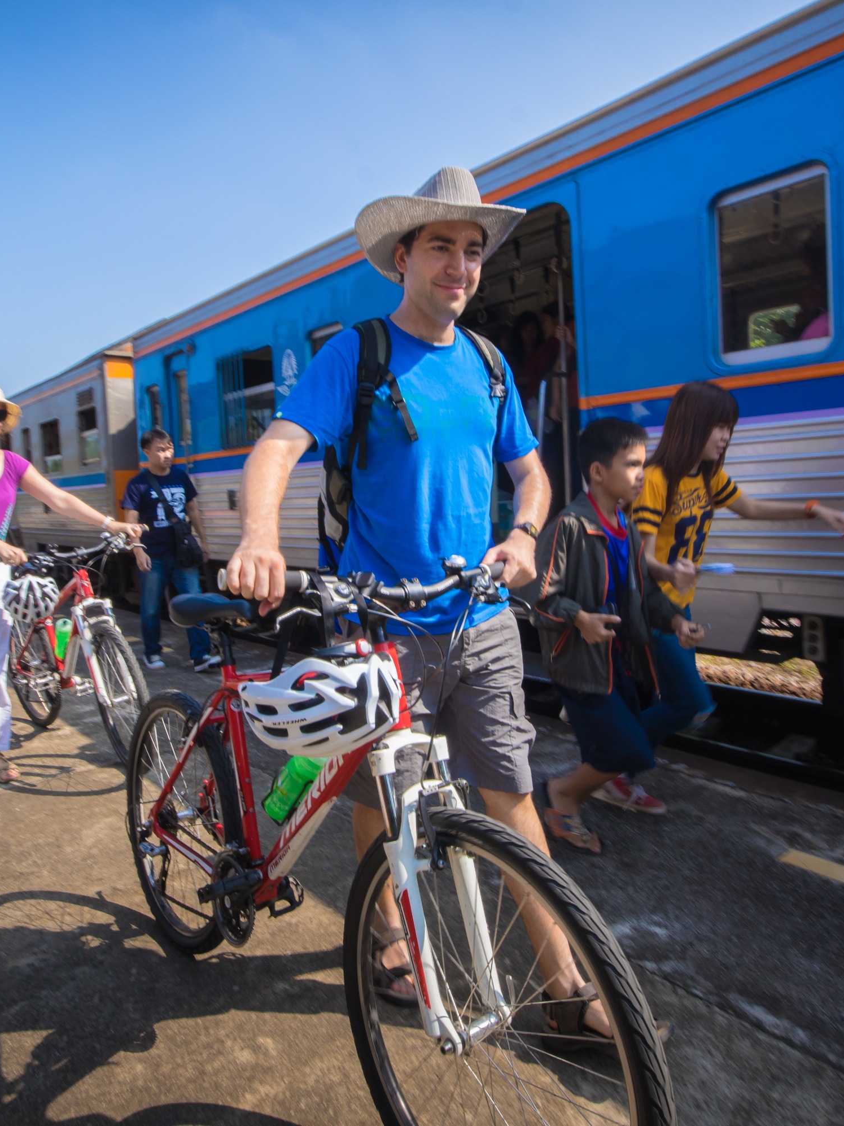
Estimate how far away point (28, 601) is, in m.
4.945
